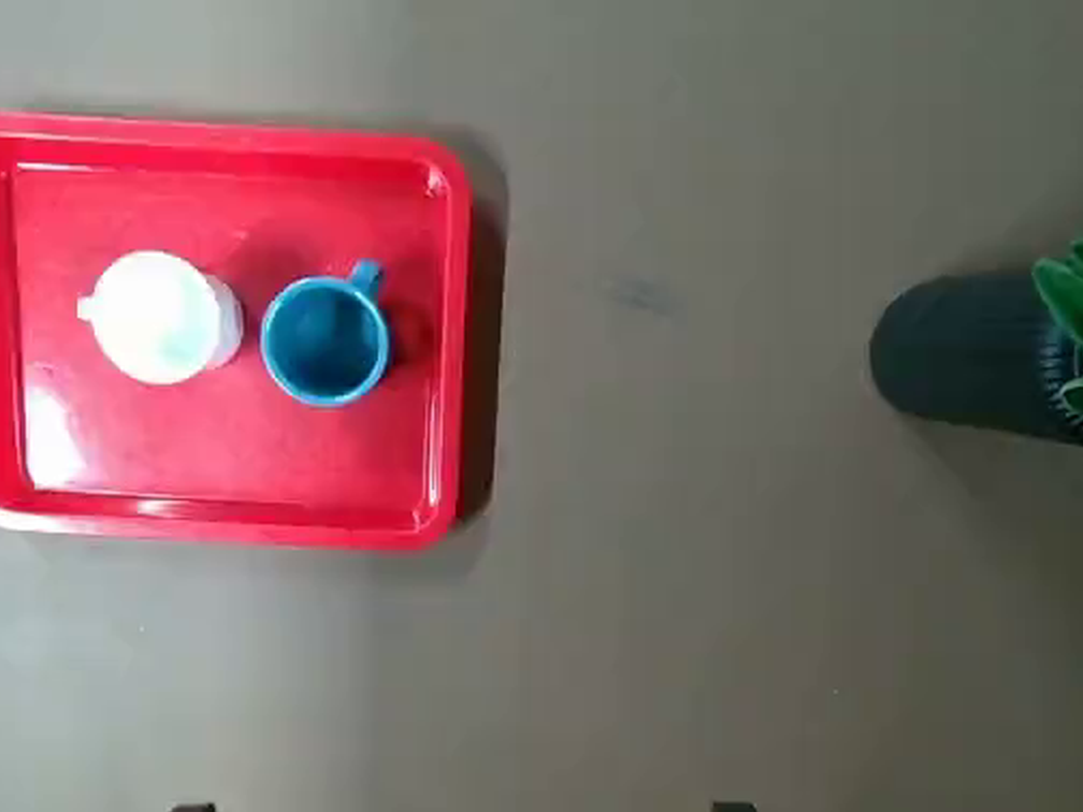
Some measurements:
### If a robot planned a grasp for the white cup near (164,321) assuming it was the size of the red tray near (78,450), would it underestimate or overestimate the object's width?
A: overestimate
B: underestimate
A

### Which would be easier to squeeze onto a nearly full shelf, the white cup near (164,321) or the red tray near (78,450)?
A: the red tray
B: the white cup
B

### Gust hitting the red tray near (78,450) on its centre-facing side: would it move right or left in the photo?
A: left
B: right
A

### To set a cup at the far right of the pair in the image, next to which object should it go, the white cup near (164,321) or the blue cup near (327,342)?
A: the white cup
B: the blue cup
B

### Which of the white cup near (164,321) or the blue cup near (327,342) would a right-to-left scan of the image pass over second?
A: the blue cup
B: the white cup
B

